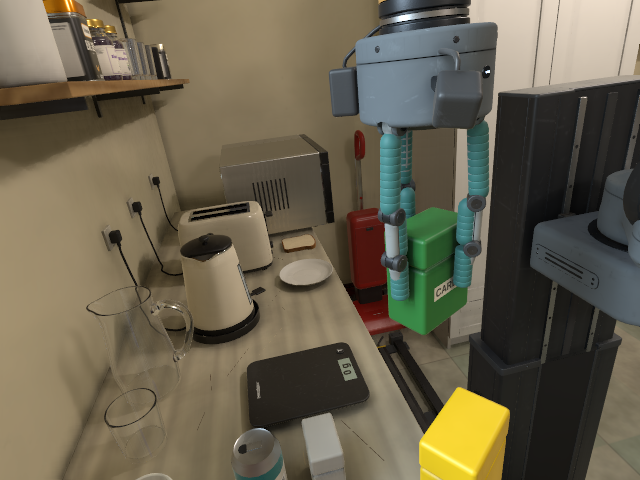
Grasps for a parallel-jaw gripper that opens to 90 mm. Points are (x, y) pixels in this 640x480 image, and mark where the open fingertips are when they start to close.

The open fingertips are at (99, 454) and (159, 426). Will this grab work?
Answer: No

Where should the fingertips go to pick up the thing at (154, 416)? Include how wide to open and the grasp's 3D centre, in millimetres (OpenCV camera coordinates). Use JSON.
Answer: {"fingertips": [[107, 435], [163, 405]], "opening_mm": 90, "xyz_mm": [-306, 300, 651]}

